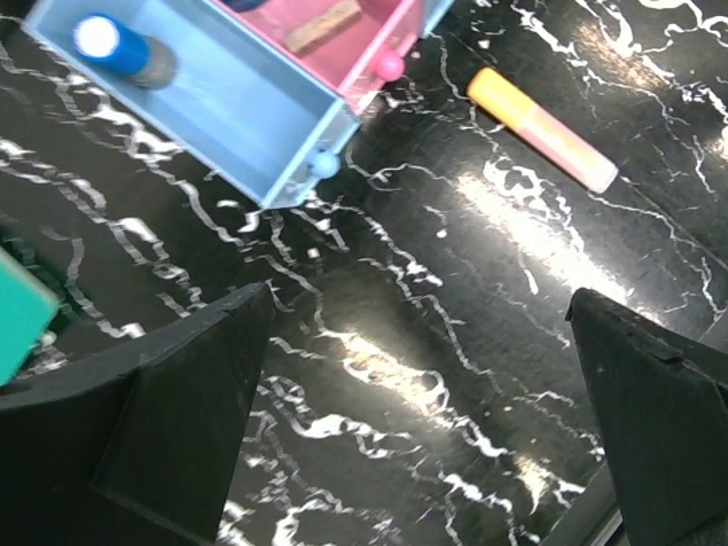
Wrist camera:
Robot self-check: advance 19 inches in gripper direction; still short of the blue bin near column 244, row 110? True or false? False.
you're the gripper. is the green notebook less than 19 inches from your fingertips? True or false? True.
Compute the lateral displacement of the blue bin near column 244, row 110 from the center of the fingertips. Left: 5.0 inches.
